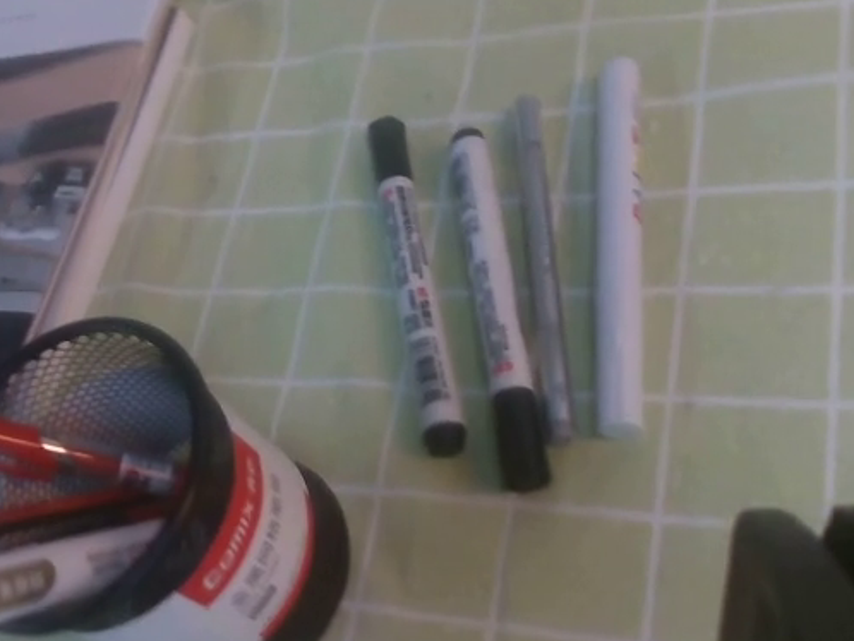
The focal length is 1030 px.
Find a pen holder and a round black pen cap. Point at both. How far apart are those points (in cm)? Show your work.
Pen holder: at (228, 595), depth ~ 29.4 cm
Round black pen cap: at (518, 422), depth ~ 33.5 cm
Gap in the image plane ~ 9.9 cm
Depth gap = 33.5 - 29.4 = 4.1 cm
Total distance = sqrt(gap in the image plane**2 + depth gap**2) = sqrt(9.9**2 + 4.1**2) = 10.7 cm
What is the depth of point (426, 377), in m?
0.354
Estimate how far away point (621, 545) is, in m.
0.317
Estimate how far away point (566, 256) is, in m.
0.371
